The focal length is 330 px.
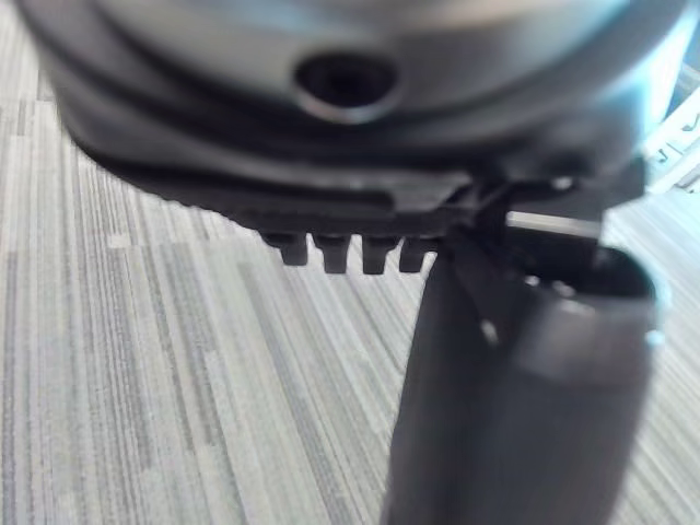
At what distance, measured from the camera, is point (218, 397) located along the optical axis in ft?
1.60

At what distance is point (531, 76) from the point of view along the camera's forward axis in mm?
40

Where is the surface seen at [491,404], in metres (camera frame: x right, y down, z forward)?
(0.021, 0.020, 0.052)

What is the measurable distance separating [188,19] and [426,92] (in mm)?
28

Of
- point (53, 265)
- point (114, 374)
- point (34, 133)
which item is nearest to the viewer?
point (114, 374)

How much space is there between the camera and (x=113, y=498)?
381 millimetres

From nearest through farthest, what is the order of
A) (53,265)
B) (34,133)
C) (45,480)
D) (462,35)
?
(462,35)
(45,480)
(53,265)
(34,133)

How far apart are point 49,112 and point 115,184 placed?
24.3cm

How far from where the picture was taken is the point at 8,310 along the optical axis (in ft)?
1.45

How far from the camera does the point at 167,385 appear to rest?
471 mm

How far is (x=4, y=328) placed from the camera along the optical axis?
0.43 metres

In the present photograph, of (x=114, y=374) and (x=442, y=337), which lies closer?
(x=442, y=337)

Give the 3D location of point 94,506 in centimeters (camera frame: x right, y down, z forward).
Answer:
(-31.2, 25.9, 37.0)

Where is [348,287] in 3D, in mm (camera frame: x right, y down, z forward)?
(-34, 10, 719)

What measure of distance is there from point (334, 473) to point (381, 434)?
0.10 meters

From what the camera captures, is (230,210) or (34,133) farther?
(34,133)

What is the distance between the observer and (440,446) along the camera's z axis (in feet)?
0.20

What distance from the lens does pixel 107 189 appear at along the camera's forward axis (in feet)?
2.03

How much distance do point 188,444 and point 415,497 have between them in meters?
0.48

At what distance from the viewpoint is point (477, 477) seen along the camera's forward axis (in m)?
0.06

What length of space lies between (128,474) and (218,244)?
1.311ft

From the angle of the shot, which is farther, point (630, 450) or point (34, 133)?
point (34, 133)

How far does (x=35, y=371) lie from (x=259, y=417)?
29.6 cm
